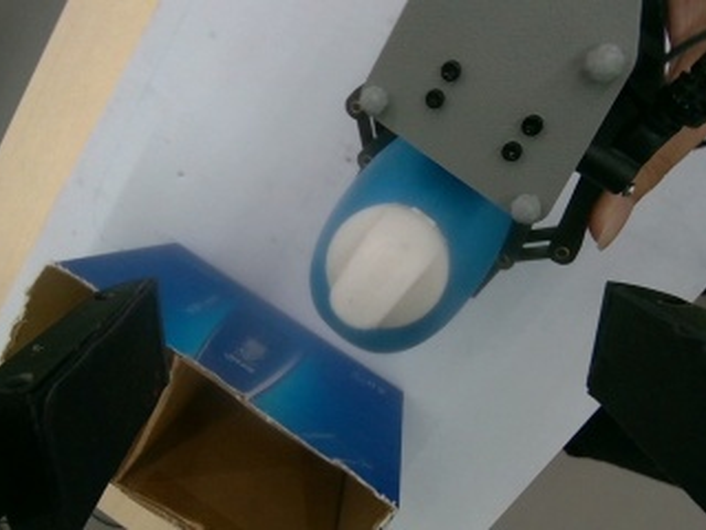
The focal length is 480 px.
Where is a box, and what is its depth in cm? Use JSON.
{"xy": [265, 451], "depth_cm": 40.1}
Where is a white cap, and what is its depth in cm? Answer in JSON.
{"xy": [387, 252], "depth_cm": 12.8}
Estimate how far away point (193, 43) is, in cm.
41.0
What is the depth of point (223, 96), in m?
0.41
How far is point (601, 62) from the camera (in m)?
0.09
